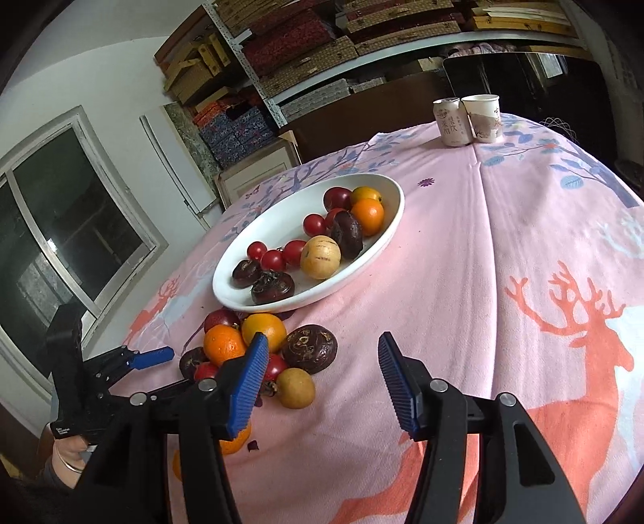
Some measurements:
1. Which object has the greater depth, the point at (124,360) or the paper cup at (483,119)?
The paper cup at (483,119)
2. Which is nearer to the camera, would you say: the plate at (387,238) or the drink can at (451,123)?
The plate
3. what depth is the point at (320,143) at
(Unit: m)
Approximately 1.188m
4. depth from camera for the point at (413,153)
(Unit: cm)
Approximately 41.5cm
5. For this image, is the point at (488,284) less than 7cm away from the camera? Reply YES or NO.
NO
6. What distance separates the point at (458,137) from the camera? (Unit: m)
Approximately 0.351m
